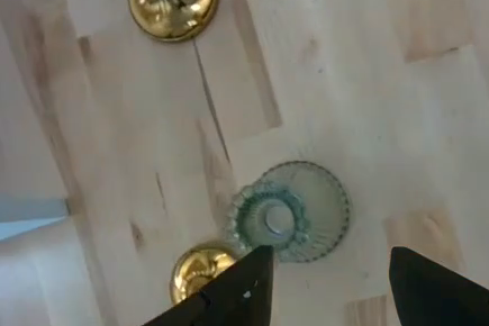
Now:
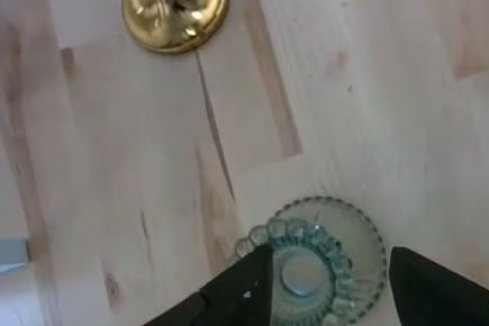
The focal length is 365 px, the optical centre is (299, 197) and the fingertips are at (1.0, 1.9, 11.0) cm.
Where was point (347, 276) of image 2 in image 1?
[314, 221]
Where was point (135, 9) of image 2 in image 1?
[141, 4]
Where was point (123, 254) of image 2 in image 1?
[144, 209]
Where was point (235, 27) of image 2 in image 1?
[225, 18]
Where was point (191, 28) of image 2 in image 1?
[192, 20]
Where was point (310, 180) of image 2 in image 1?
[290, 147]
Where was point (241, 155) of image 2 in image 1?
[234, 127]
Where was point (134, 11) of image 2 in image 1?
[140, 6]
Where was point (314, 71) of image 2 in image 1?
[291, 56]
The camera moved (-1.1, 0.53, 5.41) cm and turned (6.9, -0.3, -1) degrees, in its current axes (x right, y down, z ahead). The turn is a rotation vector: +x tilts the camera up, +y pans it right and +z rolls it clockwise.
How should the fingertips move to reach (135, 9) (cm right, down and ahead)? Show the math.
In image 1: (141, 4)
Lens distortion: small
With the camera's turn undone = (141, 4) rotated by (-6.9, 0.3, 1) degrees = (154, 55)
Parallax in y = 55 − 9 = 46 px
Pixels from centre = 55 − 197 = -142 px
Depth = (focal length × move down − pixels from centre × move ahead) / parallax = (365 × 0.53 − (-142) × 5.41) / 46 = (193.45 − (-768.22)) / 46 = 961.67 / 46 = 20.9 cm
Right of the camera ≈ -9.5 cm
Down from the camera ≈ -10.9 cm
From the fingertips = (right, down, depth) − fingertips = (-9.5, -10.9, 20.9) − (1.0, 1.9, 11.0) = (-10.5, -12.8, 9.9) cm
If I closed now, would that point be between the fingertips? no
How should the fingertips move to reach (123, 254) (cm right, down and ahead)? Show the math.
In image 1: (144, 209)
Lens distortion: small
With the camera's turn undone = (144, 209) rotated by (-6.9, 0.3, 1) degrees = (144, 251)
Parallax in x = 144 − 123 = 21 px
Pixels from centre = 144 − 299 = -155 px
Depth = (focal length × move right − pixels from centre × move ahead) / parallax = (365 × (-1.1) − (-155) × 5.41) / 21 = (-401.5 − (-838.55)) / 21 = 437.05 / 21 = 20.8 cm
Right of the camera ≈ -10.2 cm
Down from the camera ≈ 3.3 cm
From the fingertips = (right, down, depth) − fingertips = (-10.2, 3.3, 20.8) − (1.0, 1.9, 11.0) = (-11.2, 1.4, 9.8) cm
If I closed now, would that point be between the fingertips? no
